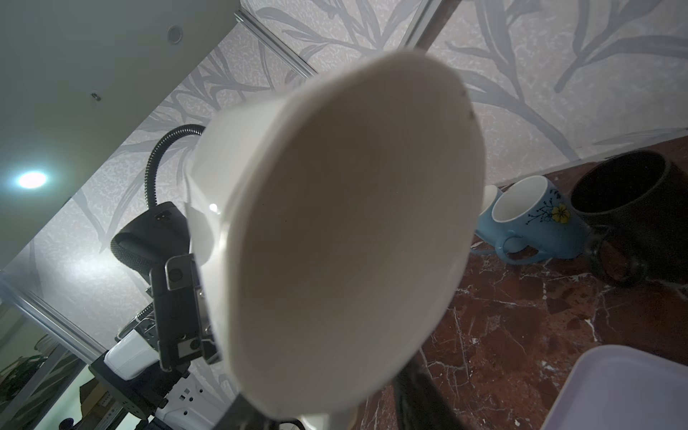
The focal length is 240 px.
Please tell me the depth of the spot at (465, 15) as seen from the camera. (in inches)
16.7
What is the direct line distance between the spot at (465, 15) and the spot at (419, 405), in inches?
22.2
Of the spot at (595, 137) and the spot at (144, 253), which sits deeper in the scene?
spot at (595, 137)
